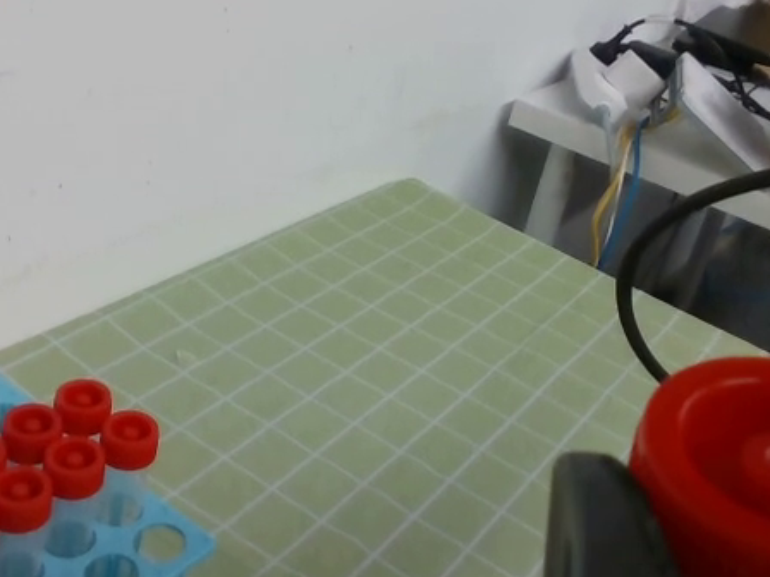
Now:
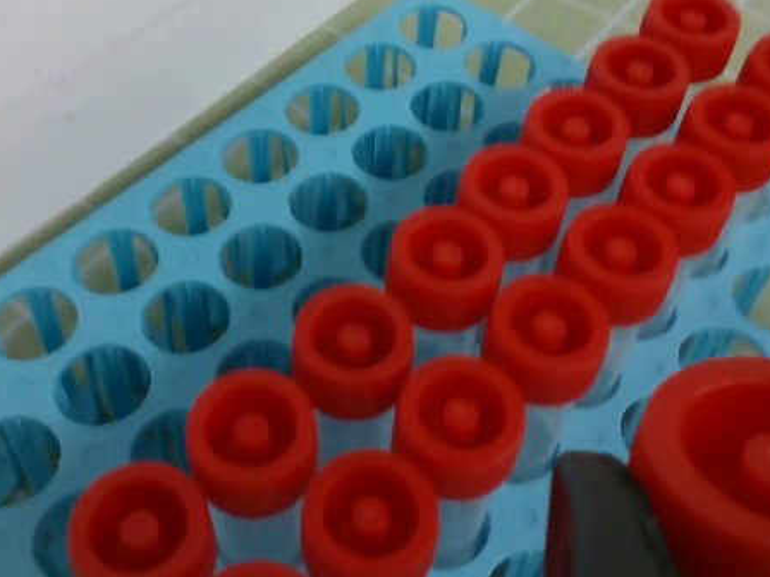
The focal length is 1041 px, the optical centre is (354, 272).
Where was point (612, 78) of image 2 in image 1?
[11, 426]
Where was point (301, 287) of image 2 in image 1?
out of view
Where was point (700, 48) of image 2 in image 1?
[80, 415]
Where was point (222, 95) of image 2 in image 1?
out of view
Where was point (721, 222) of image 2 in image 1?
[35, 511]
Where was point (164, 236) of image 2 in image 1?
out of view
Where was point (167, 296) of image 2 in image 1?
out of view
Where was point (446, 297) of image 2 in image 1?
out of view
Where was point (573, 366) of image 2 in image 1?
out of view
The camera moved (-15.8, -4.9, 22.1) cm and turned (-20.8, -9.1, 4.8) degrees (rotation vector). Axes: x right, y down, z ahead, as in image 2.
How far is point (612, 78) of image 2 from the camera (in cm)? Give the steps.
Same point in image 1: (11, 426)
Lens distortion: small
Corrected for the turn = (11, 426) rotated by (20.8, 9.1, -4.8) degrees = (184, 65)
Shift in x = 184 - 612 = -428 px
Pixels from centre = 184 - 354 = -170 px
Depth = (focal length · move right - pixels from centre · move ahead) / shift = (1041 · (-15.8) - (-170) · 22.1) / (-428) = (-16447.8 - (-3757)) / (-428) = -12690.8 / (-428) = 29.7 cm
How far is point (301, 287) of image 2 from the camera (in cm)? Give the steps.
Same point in image 1: out of view, so can't triangulate
Depth by eye ≈ 32.3 cm
